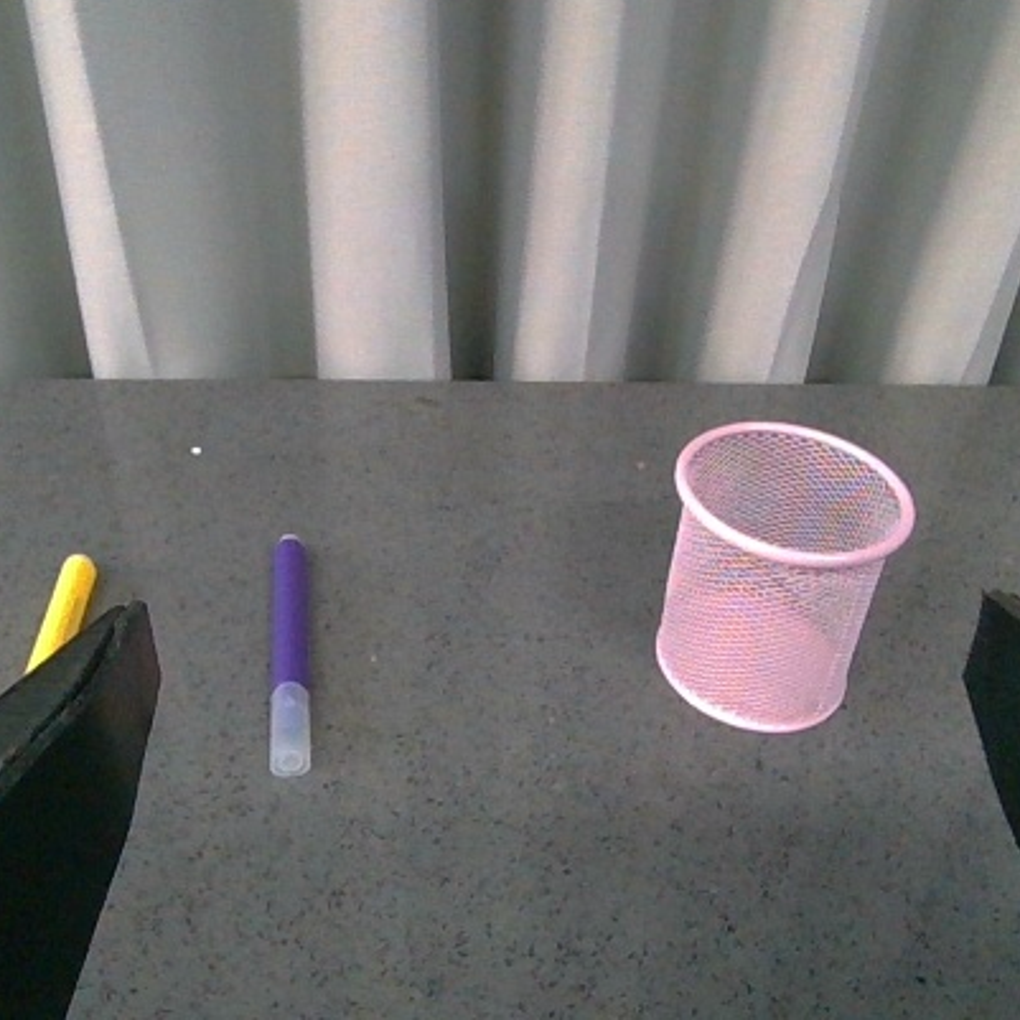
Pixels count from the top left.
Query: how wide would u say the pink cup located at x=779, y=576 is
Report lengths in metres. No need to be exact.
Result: I'd estimate 0.08 m.
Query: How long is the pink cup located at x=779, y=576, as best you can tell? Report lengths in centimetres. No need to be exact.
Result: around 12 cm
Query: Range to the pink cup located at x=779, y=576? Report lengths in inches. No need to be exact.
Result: Approximately 14 in.
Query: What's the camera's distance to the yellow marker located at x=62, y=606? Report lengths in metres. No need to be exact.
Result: Somewhere near 0.45 m.
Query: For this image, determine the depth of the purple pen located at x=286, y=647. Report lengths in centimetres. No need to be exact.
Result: I'd say 44 cm.
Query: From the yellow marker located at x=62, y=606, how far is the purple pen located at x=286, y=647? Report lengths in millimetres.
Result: Around 105 mm.
